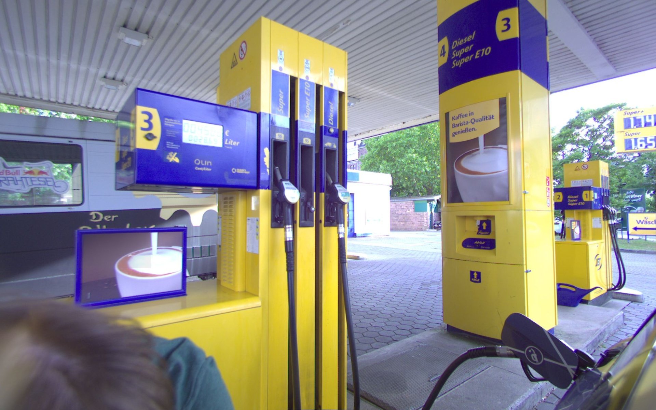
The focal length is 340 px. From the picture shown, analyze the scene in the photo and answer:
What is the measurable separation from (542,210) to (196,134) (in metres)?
3.54

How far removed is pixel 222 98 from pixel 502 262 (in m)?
11.7

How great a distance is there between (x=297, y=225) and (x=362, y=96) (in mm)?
18704

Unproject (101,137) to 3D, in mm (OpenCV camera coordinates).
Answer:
(-2987, -820, 4556)

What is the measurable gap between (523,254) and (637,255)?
4953mm

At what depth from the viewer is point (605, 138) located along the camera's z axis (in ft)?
78.8

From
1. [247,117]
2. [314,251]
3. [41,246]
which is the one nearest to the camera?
[247,117]

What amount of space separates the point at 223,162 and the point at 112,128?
4.30 meters

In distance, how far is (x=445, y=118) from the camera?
12.5 feet

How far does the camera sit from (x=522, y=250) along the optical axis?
1570 centimetres

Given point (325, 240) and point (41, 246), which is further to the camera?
point (325, 240)

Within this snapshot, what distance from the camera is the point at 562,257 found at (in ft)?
17.4

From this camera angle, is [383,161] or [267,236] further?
[383,161]

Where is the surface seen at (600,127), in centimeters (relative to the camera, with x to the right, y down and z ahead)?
(1935, -498, 2373)

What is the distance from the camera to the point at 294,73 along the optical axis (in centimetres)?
145

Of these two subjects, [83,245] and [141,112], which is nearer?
[141,112]

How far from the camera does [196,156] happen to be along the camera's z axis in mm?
1483

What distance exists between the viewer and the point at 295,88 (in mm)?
1504

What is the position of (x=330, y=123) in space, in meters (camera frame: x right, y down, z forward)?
(0.04, -0.42, 1.94)

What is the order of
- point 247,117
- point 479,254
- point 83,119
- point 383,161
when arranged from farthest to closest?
point 383,161, point 479,254, point 83,119, point 247,117

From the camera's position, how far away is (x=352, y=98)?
5.83 ft

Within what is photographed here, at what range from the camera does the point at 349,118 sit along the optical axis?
202 cm

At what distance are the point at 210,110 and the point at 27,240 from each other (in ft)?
13.0
